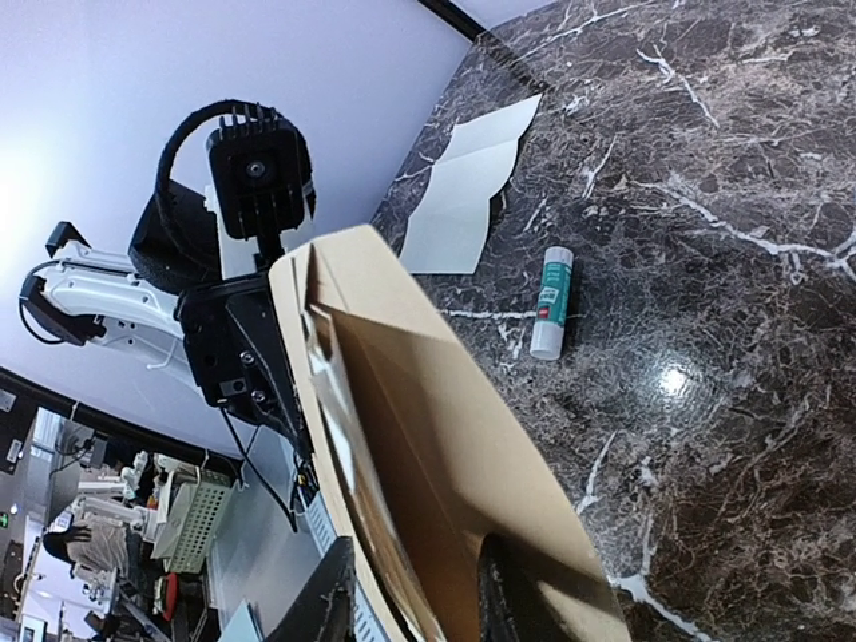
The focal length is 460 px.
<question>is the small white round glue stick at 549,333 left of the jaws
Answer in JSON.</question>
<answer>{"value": false}</answer>
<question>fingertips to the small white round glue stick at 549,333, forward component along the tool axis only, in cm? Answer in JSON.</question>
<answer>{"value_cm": 23.2}</answer>
